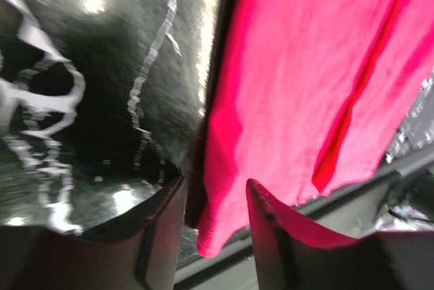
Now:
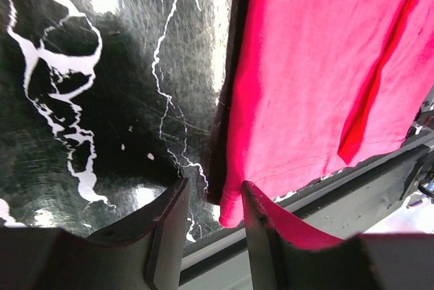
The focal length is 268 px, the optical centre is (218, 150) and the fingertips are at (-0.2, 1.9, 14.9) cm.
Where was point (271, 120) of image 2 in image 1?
[246, 153]
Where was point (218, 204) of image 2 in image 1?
[196, 228]
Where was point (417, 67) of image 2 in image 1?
[386, 104]
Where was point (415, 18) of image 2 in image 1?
[382, 62]
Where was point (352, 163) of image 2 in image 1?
[325, 191]
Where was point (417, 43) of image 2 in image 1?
[385, 83]
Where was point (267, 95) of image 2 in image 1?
[243, 130]
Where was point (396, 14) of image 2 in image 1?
[365, 58]
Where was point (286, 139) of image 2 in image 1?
[262, 170]
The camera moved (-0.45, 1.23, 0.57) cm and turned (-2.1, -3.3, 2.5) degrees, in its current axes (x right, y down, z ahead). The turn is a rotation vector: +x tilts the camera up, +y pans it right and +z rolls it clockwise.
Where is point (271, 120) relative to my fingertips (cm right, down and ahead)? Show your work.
Same point in image 1: (246, 153)
Lens distortion: small
With the camera's turn undone = (246, 153) rotated by (2.1, 3.3, -2.5) degrees = (262, 142)
Parallax in y = 142 - 120 = 22 px
Pixels from centre = 142 - 150 = -8 px
Depth = (focal length × move down - pixels from centre × move ahead) / parallax = (268 × 1.23 - (-8) × 0.57) / 22 = (329.64 - (-4.56)) / 22 = 334.2 / 22 = 15.2 cm
Right of the camera = (x - centre x) × depth / focal length = (271 - 218) × 15.2 / 268 = 3.0 cm
Down from the camera = (y - centre y) × depth / focal length = (120 - 150) × 15.2 / 268 = -1.7 cm
From the fingertips = (right, down, depth) - fingertips = (3.0, -1.7, 15.2) - (-0.2, 1.9, 14.9) = (3.2, -3.6, 0.3) cm
Between the fingers? no
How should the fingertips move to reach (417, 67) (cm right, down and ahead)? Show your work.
Same point in image 1: (386, 104)
Lens distortion: small
With the camera's turn undone = (386, 104) rotated by (2.1, 3.3, -2.5) degrees = (407, 84)
Parallax in y = 84 - 67 = 17 px
Pixels from centre = 84 - 150 = -66 px
Depth = (focal length × move down - pixels from centre × move ahead) / parallax = (268 × 1.23 - (-66) × 0.57) / 17 = (329.64 - (-37.62)) / 17 = 367.26 / 17 = 21.6 cm
Right of the camera ≈ 16.3 cm
Down from the camera ≈ -6.9 cm
From the fingertips = (right, down, depth) - fingertips = (16.3, -6.9, 21.6) - (-0.2, 1.9, 14.9) = (16.5, -8.8, 6.7) cm
Between the fingers? no
